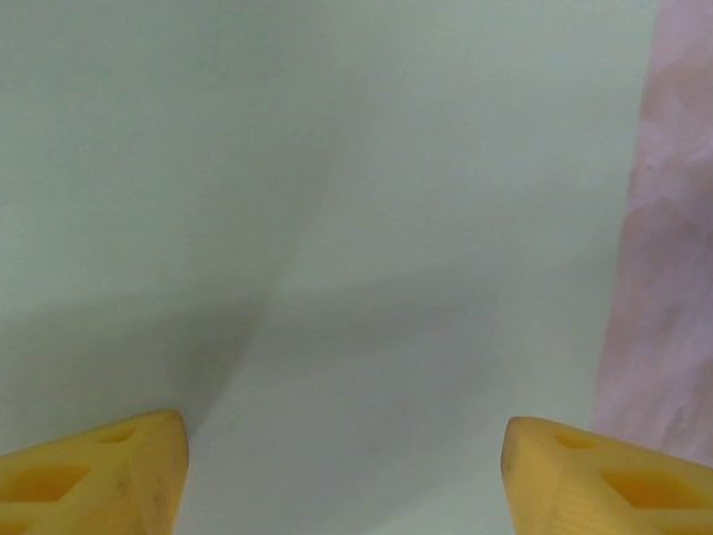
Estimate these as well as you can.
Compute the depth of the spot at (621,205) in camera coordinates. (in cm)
about 13.0 centimetres
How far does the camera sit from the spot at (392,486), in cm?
about 12.6 centimetres
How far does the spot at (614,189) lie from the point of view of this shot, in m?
about 0.127 metres
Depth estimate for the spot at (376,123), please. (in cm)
about 9.2 centimetres
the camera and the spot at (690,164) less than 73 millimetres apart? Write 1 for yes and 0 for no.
0
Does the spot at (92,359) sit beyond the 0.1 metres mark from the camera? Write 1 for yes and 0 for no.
0
